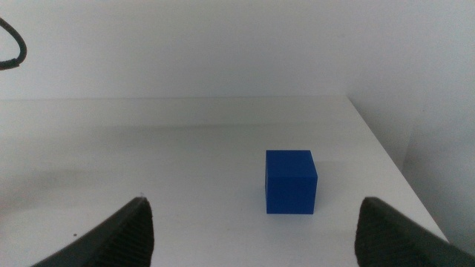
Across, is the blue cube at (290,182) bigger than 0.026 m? yes
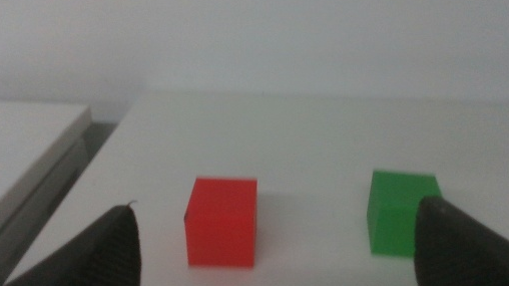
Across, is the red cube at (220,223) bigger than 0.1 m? no
